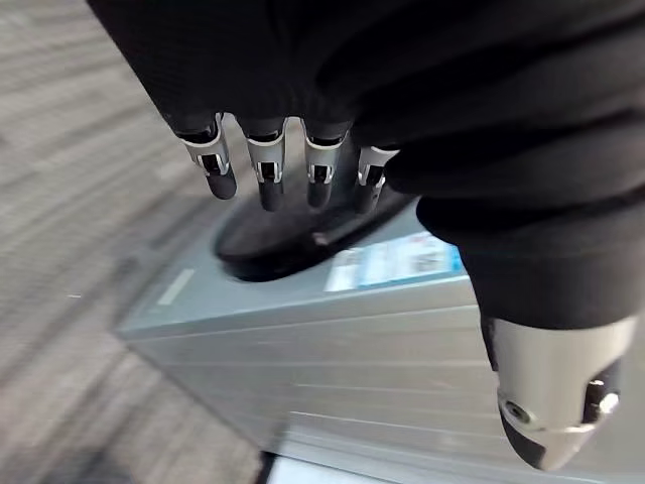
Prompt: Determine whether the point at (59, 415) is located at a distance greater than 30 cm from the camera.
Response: yes

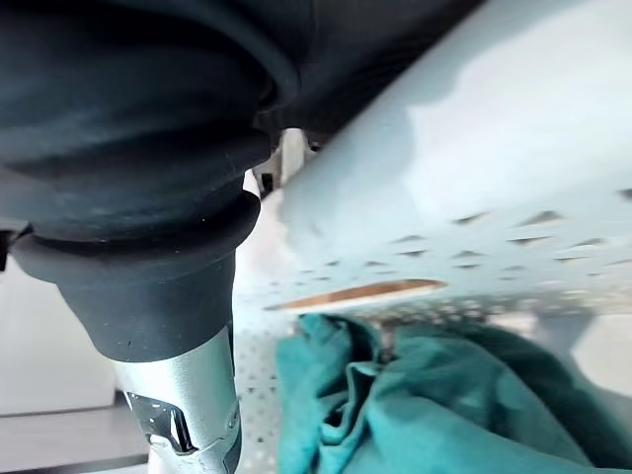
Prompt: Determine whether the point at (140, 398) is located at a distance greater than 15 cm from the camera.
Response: no

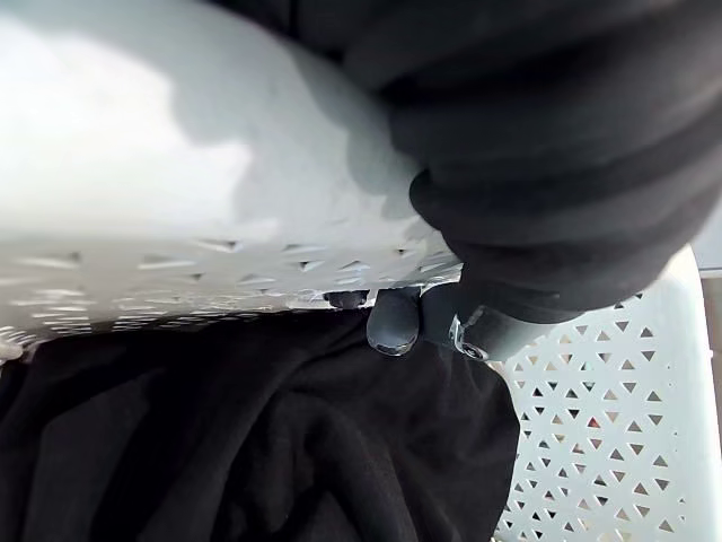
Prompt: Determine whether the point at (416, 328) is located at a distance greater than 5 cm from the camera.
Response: yes

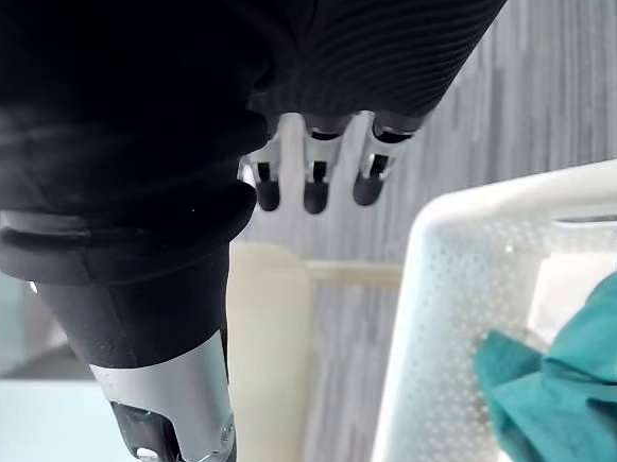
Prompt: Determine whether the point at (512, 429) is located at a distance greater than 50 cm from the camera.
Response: no

